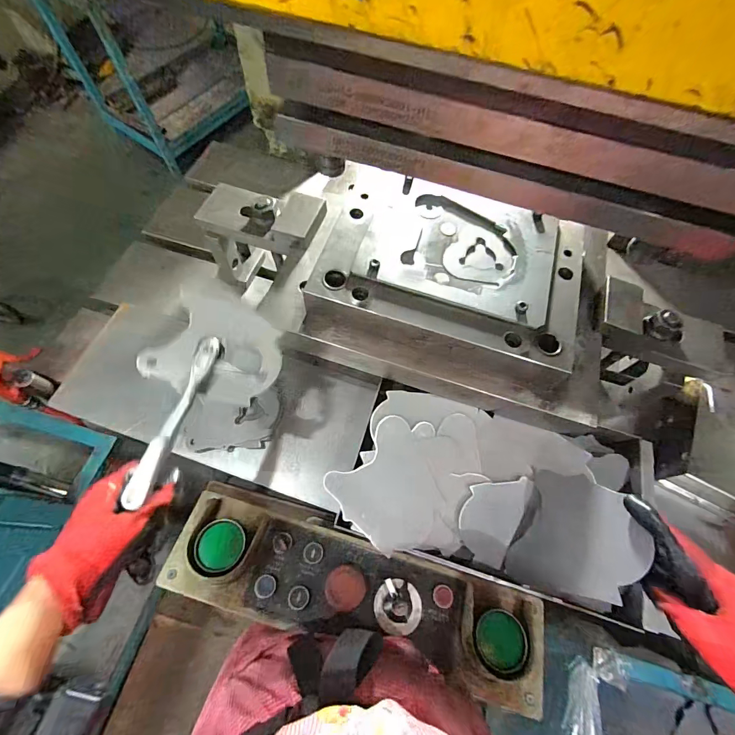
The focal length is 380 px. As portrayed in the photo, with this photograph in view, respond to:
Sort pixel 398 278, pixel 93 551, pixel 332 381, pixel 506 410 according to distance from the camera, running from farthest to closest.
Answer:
pixel 332 381, pixel 506 410, pixel 398 278, pixel 93 551

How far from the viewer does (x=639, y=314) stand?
0.495 meters

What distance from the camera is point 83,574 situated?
0.937 ft

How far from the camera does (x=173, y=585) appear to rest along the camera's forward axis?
1.775 feet

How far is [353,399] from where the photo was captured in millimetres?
595

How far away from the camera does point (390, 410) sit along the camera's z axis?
50.4cm

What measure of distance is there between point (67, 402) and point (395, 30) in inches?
26.32

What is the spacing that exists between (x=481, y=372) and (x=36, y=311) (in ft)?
7.312

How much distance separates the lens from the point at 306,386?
59.1 centimetres

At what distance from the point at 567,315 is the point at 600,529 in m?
0.238

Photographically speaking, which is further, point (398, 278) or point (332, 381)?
point (332, 381)

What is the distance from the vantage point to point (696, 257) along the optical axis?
2.526 feet

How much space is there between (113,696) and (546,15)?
1.588 m

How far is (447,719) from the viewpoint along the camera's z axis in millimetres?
368

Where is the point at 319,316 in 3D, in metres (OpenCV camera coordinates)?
(-0.062, -0.065, 0.478)

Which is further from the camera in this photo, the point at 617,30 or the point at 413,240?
the point at 413,240

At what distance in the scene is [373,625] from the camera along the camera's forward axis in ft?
1.729

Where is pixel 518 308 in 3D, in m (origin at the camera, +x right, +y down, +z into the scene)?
(0.177, -0.069, 0.440)

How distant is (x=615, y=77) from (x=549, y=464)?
0.462m

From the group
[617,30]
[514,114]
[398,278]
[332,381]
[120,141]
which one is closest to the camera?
[617,30]

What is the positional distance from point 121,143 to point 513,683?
2.950 m

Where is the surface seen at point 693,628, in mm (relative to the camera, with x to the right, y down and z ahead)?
(257, 206, 296)

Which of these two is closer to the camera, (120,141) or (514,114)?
(514,114)
